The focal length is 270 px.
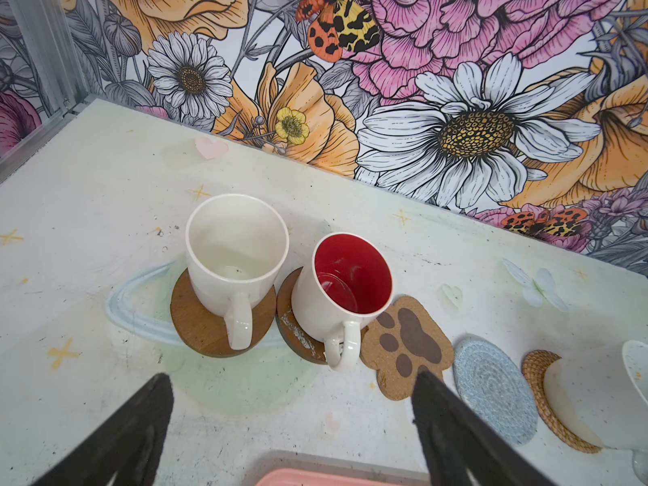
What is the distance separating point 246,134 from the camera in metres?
0.464

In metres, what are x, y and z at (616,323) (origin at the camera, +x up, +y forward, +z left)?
(-0.126, 0.526, -0.489)

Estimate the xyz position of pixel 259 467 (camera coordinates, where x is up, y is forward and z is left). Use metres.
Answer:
(-0.177, 0.232, 0.055)

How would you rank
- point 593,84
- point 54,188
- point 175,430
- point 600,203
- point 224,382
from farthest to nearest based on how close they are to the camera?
1. point 600,203
2. point 593,84
3. point 54,188
4. point 224,382
5. point 175,430

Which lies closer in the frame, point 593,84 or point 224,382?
point 224,382

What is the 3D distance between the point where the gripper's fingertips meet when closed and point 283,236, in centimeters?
14.9

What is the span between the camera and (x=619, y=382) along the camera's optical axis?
0.312 m

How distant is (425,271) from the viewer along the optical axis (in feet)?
1.419

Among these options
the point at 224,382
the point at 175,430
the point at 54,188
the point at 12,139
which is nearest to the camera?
the point at 175,430

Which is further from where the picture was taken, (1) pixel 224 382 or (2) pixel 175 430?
(1) pixel 224 382

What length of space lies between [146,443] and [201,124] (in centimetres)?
47.8

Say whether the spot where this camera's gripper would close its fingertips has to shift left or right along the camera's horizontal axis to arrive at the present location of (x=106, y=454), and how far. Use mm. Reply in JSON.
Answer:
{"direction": "left", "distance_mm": 40}

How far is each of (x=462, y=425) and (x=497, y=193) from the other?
0.562 meters

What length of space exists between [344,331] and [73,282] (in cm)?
26.7

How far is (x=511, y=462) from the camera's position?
0.221 feet

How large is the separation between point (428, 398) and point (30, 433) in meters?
0.283

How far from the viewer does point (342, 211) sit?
441 mm

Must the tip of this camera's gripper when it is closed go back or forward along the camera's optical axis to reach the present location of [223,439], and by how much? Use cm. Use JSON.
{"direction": "forward", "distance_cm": 13.7}

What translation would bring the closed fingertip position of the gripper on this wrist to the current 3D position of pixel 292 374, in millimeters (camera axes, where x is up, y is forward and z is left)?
(-77, 187, 22)

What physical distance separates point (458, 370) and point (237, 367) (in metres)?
0.261

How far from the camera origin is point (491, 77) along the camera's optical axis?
393mm

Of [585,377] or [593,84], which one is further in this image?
[593,84]

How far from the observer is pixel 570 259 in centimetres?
59.5

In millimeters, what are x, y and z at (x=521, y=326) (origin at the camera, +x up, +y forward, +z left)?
(-114, 441, -286)

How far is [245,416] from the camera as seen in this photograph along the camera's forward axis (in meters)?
0.246

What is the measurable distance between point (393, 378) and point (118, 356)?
27.7 centimetres

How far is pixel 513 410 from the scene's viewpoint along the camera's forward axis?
1.148ft
